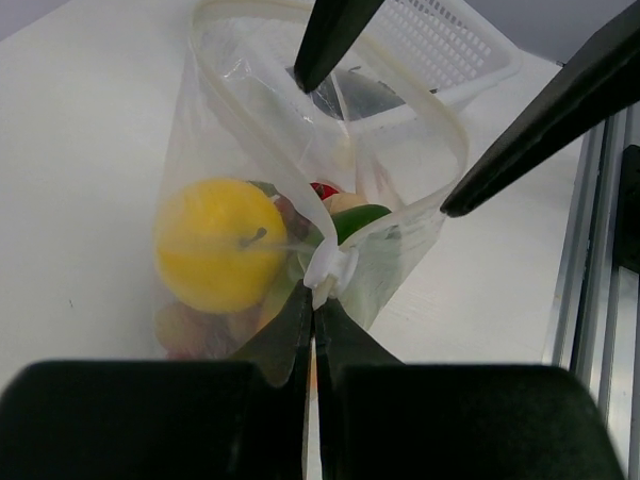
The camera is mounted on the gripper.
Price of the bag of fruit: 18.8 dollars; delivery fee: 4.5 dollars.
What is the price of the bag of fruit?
18.8 dollars

does the point near (219, 246) exceed 390 mm in distance from the camera
Format: JSON
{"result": false}

At what distance from the camera does the point near (331, 265) appear, in millimeters? Format: JSON
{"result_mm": 121}

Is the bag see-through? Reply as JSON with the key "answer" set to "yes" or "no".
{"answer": "yes"}

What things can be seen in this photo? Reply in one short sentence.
A clear zip bag of colourful fruit-like items, a white plastic basket and black gripper parts on a white surface.

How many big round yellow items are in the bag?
Just one

